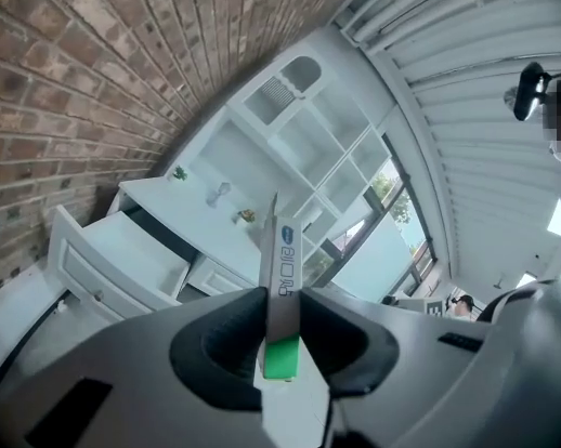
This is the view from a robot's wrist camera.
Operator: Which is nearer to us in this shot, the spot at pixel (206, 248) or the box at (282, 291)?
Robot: box at (282, 291)
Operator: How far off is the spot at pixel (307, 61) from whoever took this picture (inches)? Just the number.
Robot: 27.1
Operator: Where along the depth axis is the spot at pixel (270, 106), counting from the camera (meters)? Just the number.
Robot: 0.753
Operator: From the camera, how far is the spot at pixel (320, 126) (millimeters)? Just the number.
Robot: 876
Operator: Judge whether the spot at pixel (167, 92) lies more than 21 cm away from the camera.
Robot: Yes.
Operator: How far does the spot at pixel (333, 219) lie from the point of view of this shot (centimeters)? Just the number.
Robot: 111.3
